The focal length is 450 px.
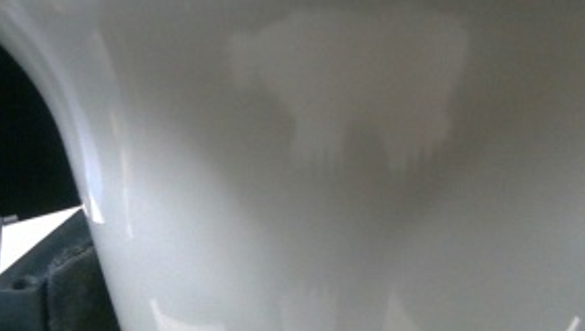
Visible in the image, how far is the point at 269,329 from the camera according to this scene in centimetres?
5.7

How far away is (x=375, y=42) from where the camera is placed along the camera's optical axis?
0.039 m

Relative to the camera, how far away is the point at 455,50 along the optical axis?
0.130 ft

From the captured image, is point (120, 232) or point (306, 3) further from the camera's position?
point (120, 232)

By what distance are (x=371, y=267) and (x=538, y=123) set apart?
2.3cm

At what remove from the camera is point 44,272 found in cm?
6.4

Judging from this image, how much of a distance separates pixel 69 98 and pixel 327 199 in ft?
0.103

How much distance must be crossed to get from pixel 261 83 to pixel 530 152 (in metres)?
0.028

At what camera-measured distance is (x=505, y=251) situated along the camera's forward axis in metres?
0.052

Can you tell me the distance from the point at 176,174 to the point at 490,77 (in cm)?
3.3

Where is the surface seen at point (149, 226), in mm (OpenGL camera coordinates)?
(-17, -8, -55)

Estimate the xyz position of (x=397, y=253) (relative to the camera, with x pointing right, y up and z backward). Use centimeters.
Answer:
(1.2, -1.0, -5.0)

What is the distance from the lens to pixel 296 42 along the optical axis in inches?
1.57

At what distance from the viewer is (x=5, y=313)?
0.061 metres

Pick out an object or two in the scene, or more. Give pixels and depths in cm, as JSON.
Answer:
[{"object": "tumbler", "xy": [350, 139], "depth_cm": 4.4}]

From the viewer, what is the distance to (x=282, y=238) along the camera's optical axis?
0.050 metres
